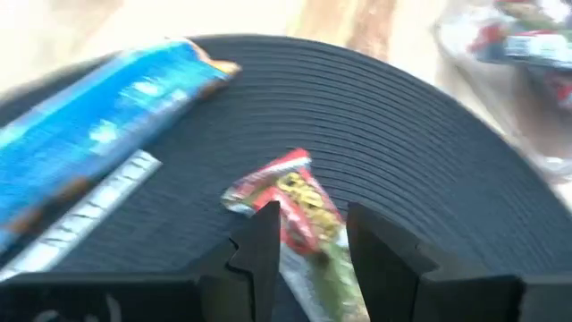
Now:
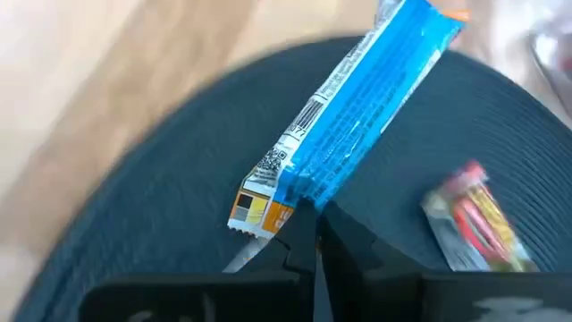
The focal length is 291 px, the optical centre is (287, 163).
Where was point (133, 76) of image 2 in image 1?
out of view
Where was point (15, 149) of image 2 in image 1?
out of view
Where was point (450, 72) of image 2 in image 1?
[330, 62]
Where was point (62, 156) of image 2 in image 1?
out of view
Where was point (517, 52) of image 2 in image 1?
[419, 42]
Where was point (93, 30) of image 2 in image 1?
out of view
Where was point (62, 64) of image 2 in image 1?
out of view
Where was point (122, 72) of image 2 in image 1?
out of view
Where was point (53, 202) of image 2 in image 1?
out of view
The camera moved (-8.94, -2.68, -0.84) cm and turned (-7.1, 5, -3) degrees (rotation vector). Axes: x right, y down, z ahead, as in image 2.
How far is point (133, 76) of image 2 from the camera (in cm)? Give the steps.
Same point in image 1: out of view, so can't triangulate
Depth by eye ≈ 12.3 cm
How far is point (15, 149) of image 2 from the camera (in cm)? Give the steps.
Same point in image 1: out of view, so can't triangulate
Depth by eye ≈ 10.3 cm
